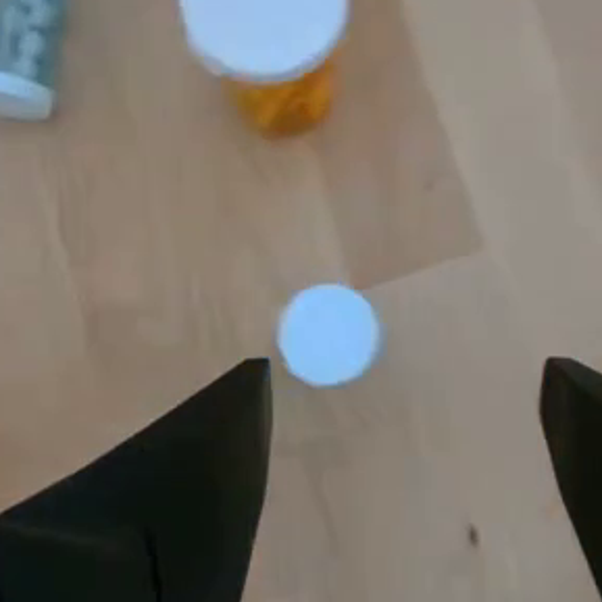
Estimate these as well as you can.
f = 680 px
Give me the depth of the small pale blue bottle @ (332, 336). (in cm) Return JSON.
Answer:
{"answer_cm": 17.5}
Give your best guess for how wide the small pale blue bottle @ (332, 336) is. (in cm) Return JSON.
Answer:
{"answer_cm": 2.6}
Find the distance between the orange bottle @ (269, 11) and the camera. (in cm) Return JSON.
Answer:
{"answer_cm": 17.8}
